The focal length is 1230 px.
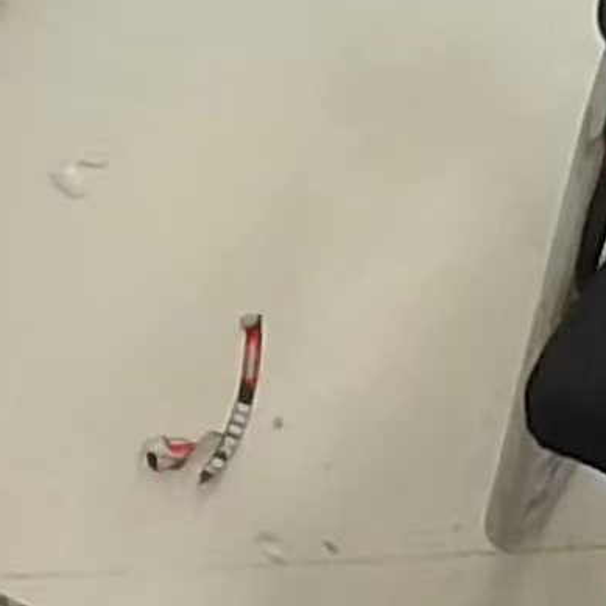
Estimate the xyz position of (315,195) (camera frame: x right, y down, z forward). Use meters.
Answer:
(0.013, -0.107, 1.214)

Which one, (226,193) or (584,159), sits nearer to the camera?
(584,159)

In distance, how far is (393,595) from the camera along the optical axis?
3.340ft

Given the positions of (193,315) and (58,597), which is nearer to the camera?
(58,597)

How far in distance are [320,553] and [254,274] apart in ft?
0.91

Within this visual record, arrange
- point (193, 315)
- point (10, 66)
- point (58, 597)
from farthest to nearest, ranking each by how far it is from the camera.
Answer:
point (10, 66) → point (193, 315) → point (58, 597)

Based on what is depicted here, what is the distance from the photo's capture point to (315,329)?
3.771 ft

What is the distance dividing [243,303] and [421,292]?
16.8cm

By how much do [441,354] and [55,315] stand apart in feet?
1.18

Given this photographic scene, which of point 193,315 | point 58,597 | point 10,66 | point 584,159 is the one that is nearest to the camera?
point 584,159

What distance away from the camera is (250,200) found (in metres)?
1.21

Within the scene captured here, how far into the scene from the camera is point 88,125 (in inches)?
49.60

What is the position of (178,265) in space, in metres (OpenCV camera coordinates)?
(-0.118, -0.036, 1.183)

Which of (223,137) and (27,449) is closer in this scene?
(27,449)

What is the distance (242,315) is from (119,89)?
0.968ft

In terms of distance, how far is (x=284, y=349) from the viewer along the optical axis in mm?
1143

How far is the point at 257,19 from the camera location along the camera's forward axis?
4.294 ft

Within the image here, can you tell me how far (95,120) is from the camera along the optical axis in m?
1.26

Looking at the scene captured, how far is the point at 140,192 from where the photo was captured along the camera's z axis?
3.997 ft

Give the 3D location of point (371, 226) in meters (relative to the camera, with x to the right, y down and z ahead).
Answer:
(0.067, -0.075, 1.196)

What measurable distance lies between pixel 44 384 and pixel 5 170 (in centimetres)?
24.2

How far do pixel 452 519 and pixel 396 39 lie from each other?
1.722ft

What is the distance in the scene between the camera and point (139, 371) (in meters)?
1.13
